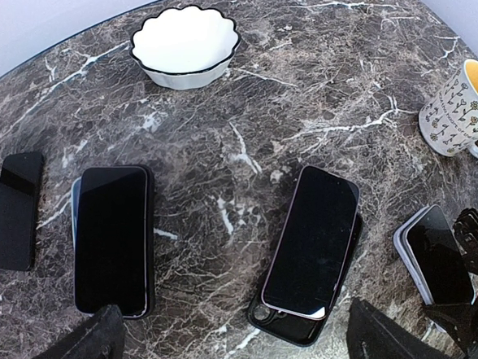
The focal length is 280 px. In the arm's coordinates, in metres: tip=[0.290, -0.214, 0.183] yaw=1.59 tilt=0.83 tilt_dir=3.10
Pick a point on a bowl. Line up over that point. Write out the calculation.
Bowl: pixel (184, 47)
Spot straight below the gripper: (224, 302)
Gap right in the picture ≈ -0.055 m
Gap up in the picture ≈ 0.316 m
Picture right, in the arm's axes = (cos(yaw), sin(yaw)) = (cos(1.59), sin(1.59)) = (-0.019, 1.000)
Picture up, in the arm's axes = (-sin(yaw), cos(yaw)) = (-1.000, -0.019)
Move = gap right × picture right + gap up × picture up = -0.055 × (-0.019, 1.000) + 0.316 × (-1.000, -0.019) = (-0.315, -0.061) m
Target = tip + move = (0.290, -0.214) + (-0.315, -0.061) = (-0.025, -0.275) m
Length of the move = √((-0.315)² + (-0.061)²) = 0.321 m
Lined up to begin with (within 0.02 m)? 0.321 ≥ 0.02, so no
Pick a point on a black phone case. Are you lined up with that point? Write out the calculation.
Black phone case: pixel (20, 176)
Spot straight below the gripper: (224, 302)
Gap right in the picture ≈ -0.254 m
Gap up in the picture ≈ 0.125 m
Picture right, in the arm's axes = (cos(yaw), sin(yaw)) = (cos(1.59), sin(1.59)) = (-0.019, 1.000)
Picture up, in the arm's axes = (-sin(yaw), cos(yaw)) = (-1.000, -0.019)
Move = gap right × picture right + gap up × picture up = -0.254 × (-0.019, 1.000) + 0.125 × (-1.000, -0.019) = (-0.120, -0.256) m
Target = tip + move = (0.290, -0.214) + (-0.120, -0.256) = (0.170, -0.470) m
Length of the move = √((-0.120)² + (-0.256)²) = 0.283 m
Lined up (within 0.02 m)? 0.283 ≥ 0.02, so no
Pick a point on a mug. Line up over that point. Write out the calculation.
Mug: pixel (459, 115)
Spot straight below the gripper: (224, 302)
Gap right in the picture ≈ 0.280 m
Gap up in the picture ≈ 0.176 m
Picture right, in the arm's axes = (cos(yaw), sin(yaw)) = (cos(1.59), sin(1.59)) = (-0.019, 1.000)
Picture up, in the arm's axes = (-sin(yaw), cos(yaw)) = (-1.000, -0.019)
Move = gap right × picture right + gap up × picture up = 0.280 × (-0.019, 1.000) + 0.176 × (-1.000, -0.019) = (-0.181, 0.277) m
Target = tip + move = (0.290, -0.214) + (-0.181, 0.277) = (0.109, 0.063) m
Length of the move = √((-0.181)² + 0.277²) = 0.331 m
Lined up to begin with (within 0.02 m)? 0.331 ≥ 0.02, so no
